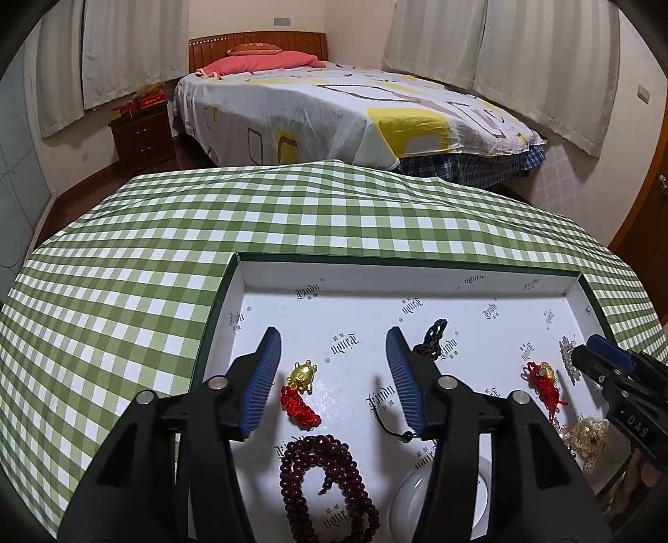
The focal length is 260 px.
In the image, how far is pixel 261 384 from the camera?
86 mm

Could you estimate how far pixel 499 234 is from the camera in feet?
0.803

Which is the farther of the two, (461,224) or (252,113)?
(252,113)

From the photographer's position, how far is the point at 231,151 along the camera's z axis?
810 mm

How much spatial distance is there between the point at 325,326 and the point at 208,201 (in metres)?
0.196

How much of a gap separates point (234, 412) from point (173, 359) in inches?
4.31

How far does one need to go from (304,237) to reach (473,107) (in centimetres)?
104.4

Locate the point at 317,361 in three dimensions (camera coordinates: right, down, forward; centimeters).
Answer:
(-1.0, 5.6, 15.1)

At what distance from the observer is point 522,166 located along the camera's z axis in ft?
3.174

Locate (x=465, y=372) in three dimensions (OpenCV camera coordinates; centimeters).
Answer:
(8.8, 6.9, 14.7)

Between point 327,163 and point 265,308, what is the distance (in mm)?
250

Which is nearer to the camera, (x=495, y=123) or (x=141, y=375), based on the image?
(x=141, y=375)

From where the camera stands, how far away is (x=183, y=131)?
1.696 metres

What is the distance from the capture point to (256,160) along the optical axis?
666 millimetres

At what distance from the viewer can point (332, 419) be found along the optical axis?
12.7cm

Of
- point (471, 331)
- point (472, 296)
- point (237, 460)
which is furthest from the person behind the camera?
point (472, 296)

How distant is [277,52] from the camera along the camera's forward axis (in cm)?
140.8

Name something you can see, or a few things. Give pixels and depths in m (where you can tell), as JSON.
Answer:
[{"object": "red knot", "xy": [300, 411], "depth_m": 0.119}, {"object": "dark red bead bracelet", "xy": [326, 480]}]
